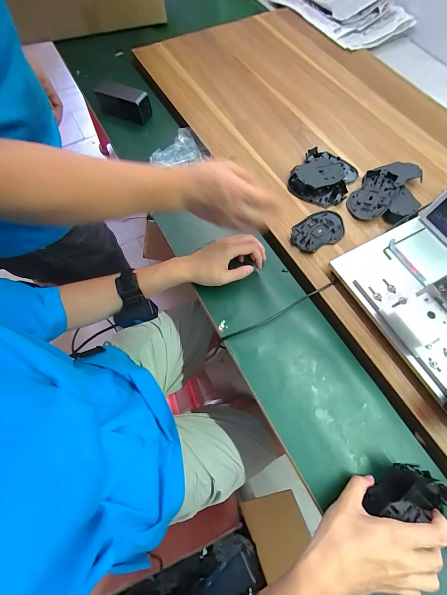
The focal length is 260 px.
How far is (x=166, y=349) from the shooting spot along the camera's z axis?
0.594m

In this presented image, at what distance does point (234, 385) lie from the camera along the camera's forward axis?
1.135 meters

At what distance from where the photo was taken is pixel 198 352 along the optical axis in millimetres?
644

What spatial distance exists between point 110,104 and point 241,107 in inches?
12.73

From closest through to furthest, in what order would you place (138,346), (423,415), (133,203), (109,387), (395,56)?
(133,203)
(423,415)
(109,387)
(138,346)
(395,56)

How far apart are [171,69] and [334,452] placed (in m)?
0.966

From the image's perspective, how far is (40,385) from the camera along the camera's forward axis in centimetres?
32.4

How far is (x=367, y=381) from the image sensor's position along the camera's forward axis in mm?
430

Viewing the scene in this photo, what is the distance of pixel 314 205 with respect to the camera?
0.532 m

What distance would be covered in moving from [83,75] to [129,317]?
760 millimetres

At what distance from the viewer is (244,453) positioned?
52.4 cm

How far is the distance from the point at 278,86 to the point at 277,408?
82.6cm

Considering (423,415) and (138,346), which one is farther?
(138,346)

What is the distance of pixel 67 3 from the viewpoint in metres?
0.812

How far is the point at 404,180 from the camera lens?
53.9cm

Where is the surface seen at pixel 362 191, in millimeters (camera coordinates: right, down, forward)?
(284, -219, 537)

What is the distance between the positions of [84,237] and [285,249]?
0.402 meters

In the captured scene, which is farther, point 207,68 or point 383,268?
point 207,68

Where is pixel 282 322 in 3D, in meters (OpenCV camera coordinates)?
(0.102, 0.044, 0.457)

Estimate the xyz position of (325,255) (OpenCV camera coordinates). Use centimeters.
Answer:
(19.0, -7.8, 48.7)

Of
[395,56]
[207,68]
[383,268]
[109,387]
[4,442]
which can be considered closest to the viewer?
[4,442]

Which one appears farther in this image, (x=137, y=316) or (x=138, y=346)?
(x=138, y=346)

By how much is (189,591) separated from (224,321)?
2.656 feet
